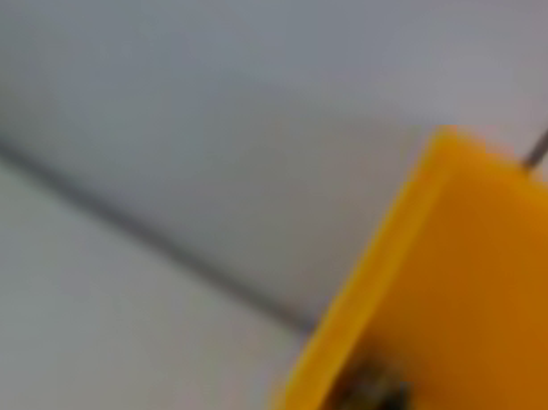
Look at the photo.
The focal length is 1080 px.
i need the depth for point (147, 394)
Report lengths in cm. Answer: 37.3
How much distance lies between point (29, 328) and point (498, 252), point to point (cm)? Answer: 16.2
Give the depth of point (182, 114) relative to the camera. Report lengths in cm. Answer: 36.2
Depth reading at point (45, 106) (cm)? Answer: 39.0
